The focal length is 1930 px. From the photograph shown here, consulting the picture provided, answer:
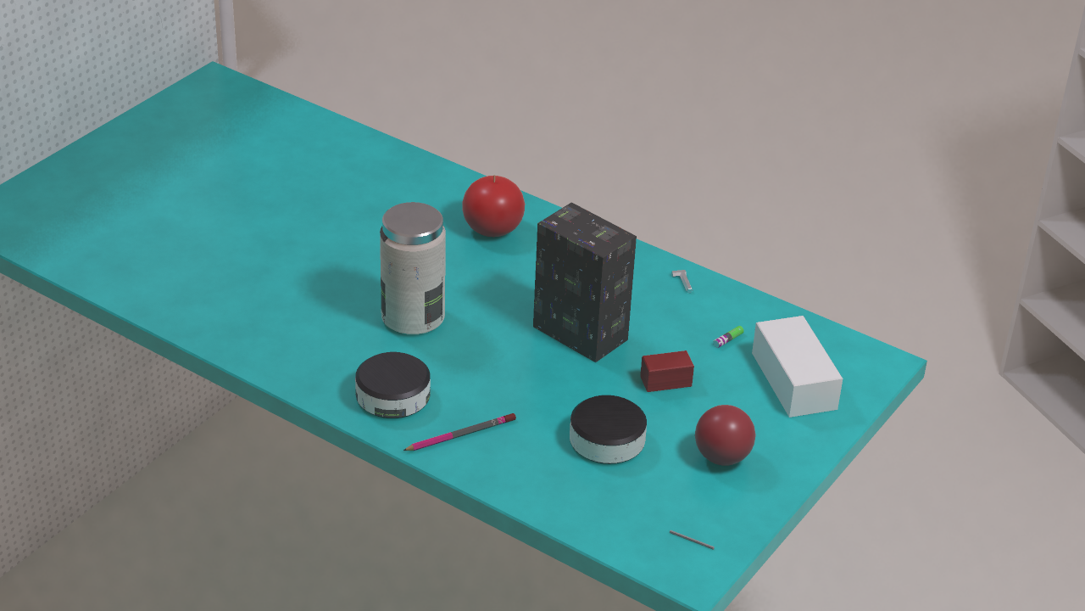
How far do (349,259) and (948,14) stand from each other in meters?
2.30

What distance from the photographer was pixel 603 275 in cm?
219.5

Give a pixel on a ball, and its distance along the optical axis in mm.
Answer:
[725,434], 2092 mm

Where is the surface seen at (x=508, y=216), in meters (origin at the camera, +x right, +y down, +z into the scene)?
(-0.043, -0.112, 2.426)

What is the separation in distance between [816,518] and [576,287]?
924mm

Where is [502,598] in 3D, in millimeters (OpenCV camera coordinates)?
(-59, 431, 2833)

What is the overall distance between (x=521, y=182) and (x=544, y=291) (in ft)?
4.78

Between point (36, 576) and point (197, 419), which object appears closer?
point (36, 576)

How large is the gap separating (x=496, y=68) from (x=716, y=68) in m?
0.47

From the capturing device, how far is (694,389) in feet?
7.34

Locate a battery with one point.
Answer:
(728,336)

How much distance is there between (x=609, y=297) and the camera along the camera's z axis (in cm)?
222.7

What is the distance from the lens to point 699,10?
428.9 centimetres

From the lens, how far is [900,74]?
4099 mm

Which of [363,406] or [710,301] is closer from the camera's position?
[363,406]

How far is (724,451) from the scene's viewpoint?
6.877 feet

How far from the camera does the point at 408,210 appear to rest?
7.377ft

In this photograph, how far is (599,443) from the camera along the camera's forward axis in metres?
2.11

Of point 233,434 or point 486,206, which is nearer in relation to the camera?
point 486,206
